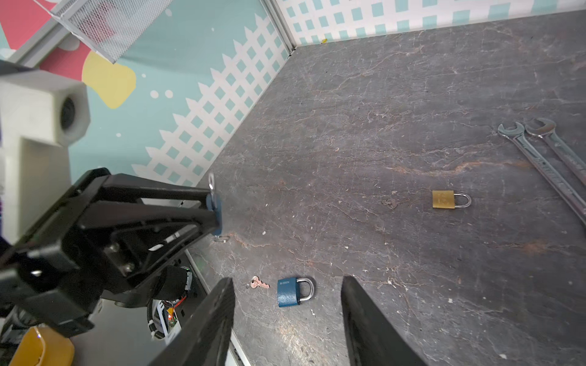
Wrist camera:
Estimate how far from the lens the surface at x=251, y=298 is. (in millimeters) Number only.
368
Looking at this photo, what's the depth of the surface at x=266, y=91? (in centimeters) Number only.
70.7
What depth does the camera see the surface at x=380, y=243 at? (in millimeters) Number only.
304
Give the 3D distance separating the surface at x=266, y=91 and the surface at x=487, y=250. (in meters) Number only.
0.661
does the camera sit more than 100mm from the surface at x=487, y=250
Yep
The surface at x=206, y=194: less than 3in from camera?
Nope
